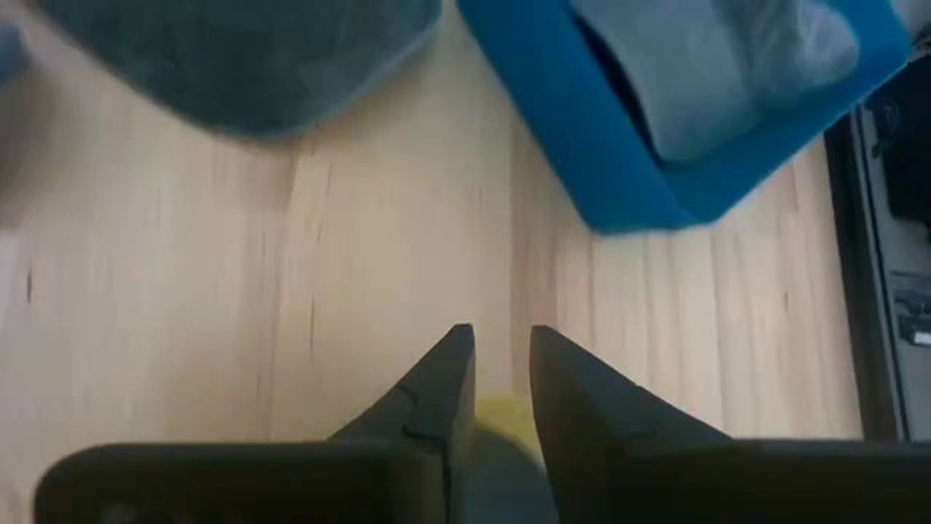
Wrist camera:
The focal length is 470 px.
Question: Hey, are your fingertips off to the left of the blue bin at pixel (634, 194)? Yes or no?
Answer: yes

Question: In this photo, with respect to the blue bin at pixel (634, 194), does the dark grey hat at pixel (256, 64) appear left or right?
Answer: left

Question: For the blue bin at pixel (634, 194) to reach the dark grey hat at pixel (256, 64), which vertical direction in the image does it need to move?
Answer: up

